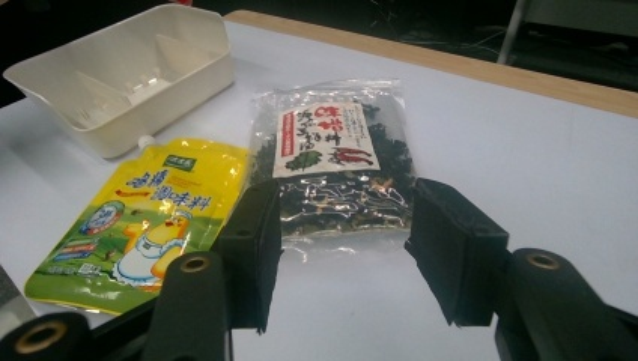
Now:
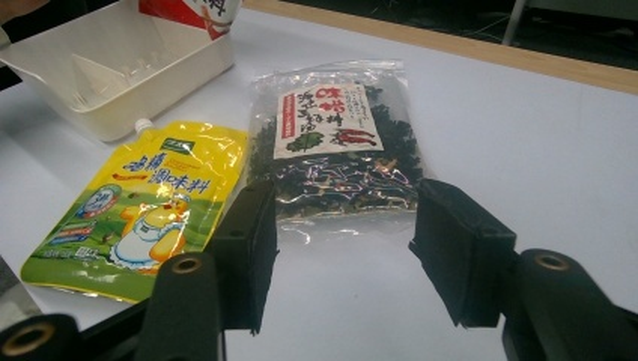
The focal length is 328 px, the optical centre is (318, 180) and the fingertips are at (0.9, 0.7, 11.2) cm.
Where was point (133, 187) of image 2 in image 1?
[136, 203]
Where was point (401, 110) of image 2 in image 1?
[397, 129]
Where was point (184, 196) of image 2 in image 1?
[185, 213]
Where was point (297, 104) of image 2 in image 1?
[296, 122]
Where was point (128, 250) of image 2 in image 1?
[130, 267]
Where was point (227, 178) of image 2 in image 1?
[228, 195]
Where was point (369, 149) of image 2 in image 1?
[366, 168]
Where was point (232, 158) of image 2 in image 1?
[232, 175]
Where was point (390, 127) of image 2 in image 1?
[387, 146]
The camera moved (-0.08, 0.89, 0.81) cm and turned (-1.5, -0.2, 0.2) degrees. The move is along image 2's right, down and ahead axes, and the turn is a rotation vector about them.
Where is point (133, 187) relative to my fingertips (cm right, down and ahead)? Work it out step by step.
Match in image 1: (136, 203)
Lens distortion: small
Corrected for the turn = (136, 203) rotated by (1.5, 0.2, -0.2) degrees = (138, 195)
Shift in y = 195 - 187 = 8 px, too small to triangulate
Estimated depth ≈ 30.2 cm
Right of the camera ≈ -17.2 cm
Down from the camera ≈ 0.6 cm
Offset = (right, down, depth) - fingertips = (-17.2, 0.6, 30.2) - (0.9, 0.7, 11.2) = (-18.1, -0.1, 19.0) cm
Between the fingers? no
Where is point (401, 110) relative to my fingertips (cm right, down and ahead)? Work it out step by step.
Match in image 1: (397, 129)
Lens distortion: small
Corrected for the turn = (397, 129) rotated by (1.5, 0.2, -0.2) degrees = (398, 120)
Shift in y = 120 - 110 = 10 px
Pixels from centre = 120 - 180 = -60 px
Depth = (focal length * move down - pixels from centre * move ahead) / shift = (328 * 0.89 - (-60) * 0.81) / 10 = (291.92 - (-48.6)) / 10 = 340.52 / 10 = 34.1 cm
Right of the camera = (x - centre x) * depth / focal length = (401 - 318) * 34.1 / 328 = 8.6 cm
Down from the camera = (y - centre y) * depth / focal length = (110 - 180) * 34.1 / 328 = -7.3 cm
Offset = (right, down, depth) - fingertips = (8.6, -7.3, 34.1) - (0.9, 0.7, 11.2) = (7.7, -8.0, 22.9) cm
Between the fingers? no
